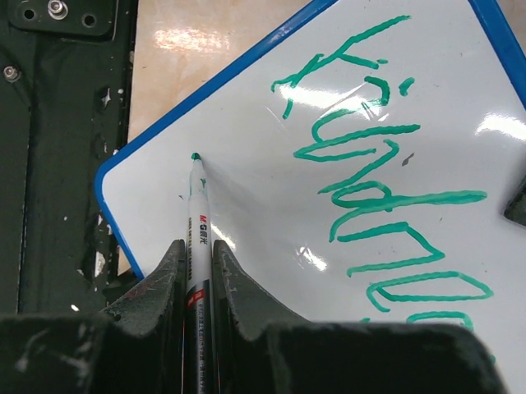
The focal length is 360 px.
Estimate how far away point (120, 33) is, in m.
0.25
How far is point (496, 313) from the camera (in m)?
0.13
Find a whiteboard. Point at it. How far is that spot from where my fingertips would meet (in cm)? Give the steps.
Where the fingertips would meet: pixel (202, 248), depth ≈ 14.9 cm
Whiteboard: pixel (363, 180), depth ≈ 14.6 cm
Ahead = object depth - fingertip depth = 14.6 - 14.9 = -0.3 cm
Right of the fingertips ≈ 6.6 cm
Down from the fingertips ≈ -2.8 cm
Straight-line distance = √(ahead² + right² + down²) = √((-0.3)² + 6.6² + (-2.8)²) = 7.2 cm
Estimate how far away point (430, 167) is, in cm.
13.3
